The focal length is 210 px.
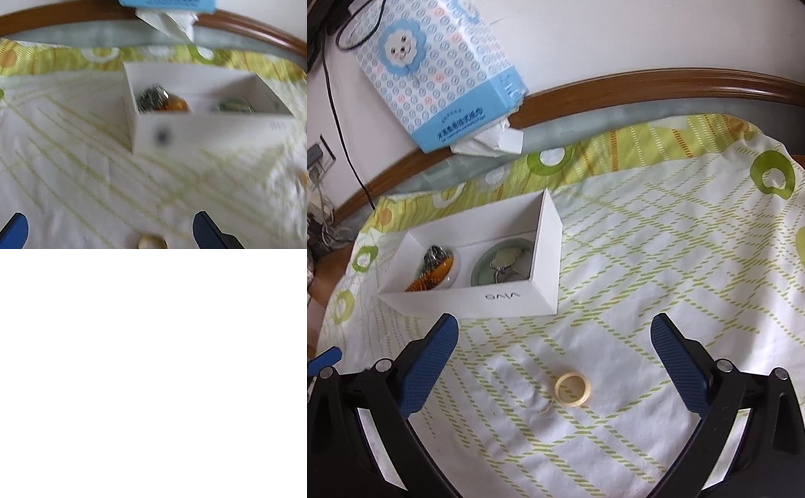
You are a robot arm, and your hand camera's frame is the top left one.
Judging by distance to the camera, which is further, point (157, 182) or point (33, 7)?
point (33, 7)

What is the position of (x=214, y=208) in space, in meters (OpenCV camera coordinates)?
(0.052, 0.064, 0.151)

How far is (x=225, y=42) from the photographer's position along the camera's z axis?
39.5 cm

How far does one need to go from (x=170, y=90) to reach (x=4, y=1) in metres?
0.338

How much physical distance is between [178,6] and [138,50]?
0.108 meters

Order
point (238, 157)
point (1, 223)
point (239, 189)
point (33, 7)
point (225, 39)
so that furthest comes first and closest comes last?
point (225, 39) → point (33, 7) → point (238, 157) → point (239, 189) → point (1, 223)

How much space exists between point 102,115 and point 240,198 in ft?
0.522

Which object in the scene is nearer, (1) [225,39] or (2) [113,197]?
(2) [113,197]

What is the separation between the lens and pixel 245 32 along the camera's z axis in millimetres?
350

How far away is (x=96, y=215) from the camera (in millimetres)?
134

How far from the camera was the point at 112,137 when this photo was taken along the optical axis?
7.53 inches

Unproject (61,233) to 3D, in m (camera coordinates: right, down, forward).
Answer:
(-0.062, 0.075, 0.117)

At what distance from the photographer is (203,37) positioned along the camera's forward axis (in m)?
0.380

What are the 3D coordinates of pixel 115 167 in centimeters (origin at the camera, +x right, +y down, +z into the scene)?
(-3.2, 3.6, 16.7)

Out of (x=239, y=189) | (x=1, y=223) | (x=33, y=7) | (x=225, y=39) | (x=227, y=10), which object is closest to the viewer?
(x=1, y=223)

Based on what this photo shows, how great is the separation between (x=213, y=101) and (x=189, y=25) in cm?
13.8

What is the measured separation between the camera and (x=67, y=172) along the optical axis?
15.6 cm

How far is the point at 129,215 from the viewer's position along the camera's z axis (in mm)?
138

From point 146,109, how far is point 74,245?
0.485 feet

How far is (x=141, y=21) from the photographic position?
1.111 ft

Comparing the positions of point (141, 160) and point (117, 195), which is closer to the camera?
point (117, 195)

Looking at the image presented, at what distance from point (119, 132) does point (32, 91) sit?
138 millimetres

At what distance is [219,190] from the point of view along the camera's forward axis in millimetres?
164
